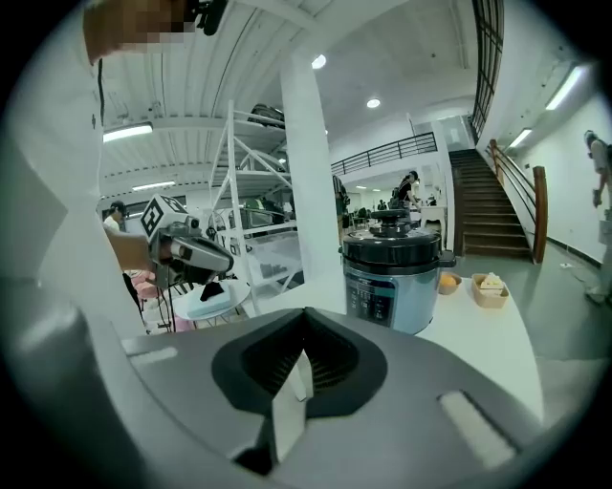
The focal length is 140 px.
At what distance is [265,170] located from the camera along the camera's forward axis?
109.8 centimetres

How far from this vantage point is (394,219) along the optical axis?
0.314 metres

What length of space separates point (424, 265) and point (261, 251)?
3.556 feet

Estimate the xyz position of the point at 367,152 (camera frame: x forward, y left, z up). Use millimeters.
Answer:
(5721, -2749, 4002)

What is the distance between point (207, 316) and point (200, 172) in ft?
14.422

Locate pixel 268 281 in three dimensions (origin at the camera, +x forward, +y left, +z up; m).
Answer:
(1.131, 0.318, -0.337)

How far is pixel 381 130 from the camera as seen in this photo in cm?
501.7

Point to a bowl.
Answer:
(448,282)

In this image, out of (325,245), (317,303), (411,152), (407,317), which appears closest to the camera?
(407,317)

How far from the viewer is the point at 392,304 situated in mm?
241

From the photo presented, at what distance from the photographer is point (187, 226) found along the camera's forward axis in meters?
0.221

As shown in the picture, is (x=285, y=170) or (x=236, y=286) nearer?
(x=236, y=286)

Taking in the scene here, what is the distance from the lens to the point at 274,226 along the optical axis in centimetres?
111.6

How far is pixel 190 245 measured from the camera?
0.177m

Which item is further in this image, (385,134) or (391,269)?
(385,134)

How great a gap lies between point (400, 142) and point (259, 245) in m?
6.864

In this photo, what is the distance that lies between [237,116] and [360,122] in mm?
6884

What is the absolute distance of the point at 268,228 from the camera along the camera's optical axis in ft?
3.546
